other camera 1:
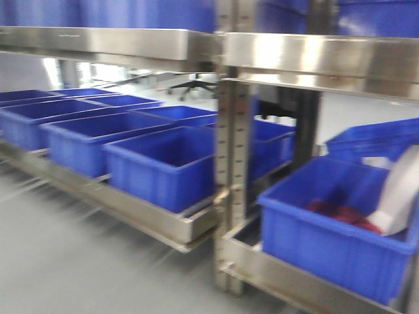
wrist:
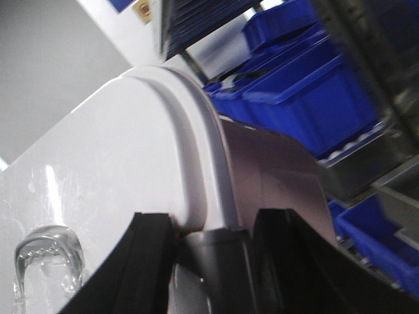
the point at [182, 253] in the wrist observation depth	0.109 metres
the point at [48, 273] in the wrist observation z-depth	0.159 metres
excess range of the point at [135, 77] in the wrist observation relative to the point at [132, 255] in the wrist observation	0.066 metres
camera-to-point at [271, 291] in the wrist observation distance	0.081 metres
